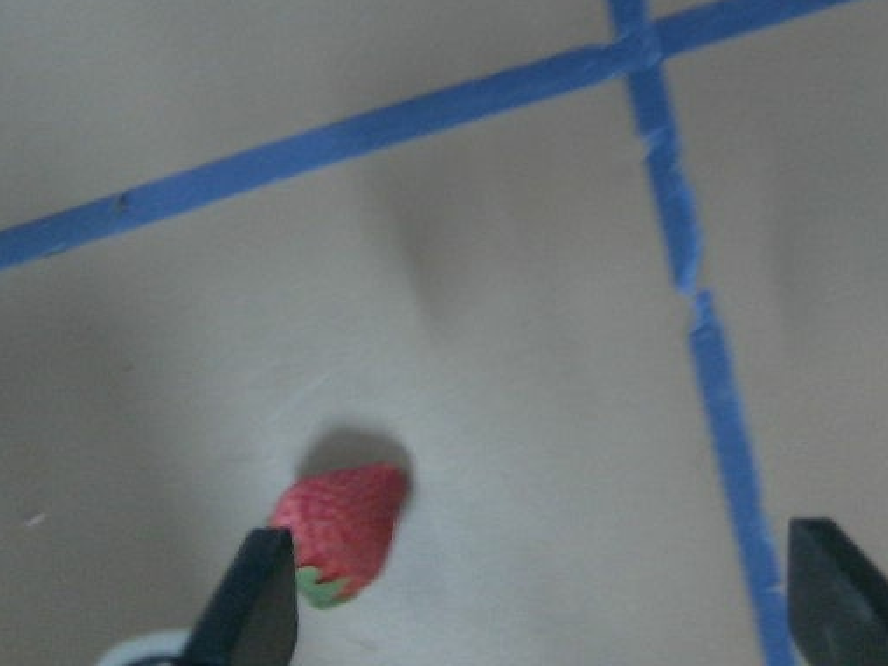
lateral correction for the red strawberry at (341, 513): Left.
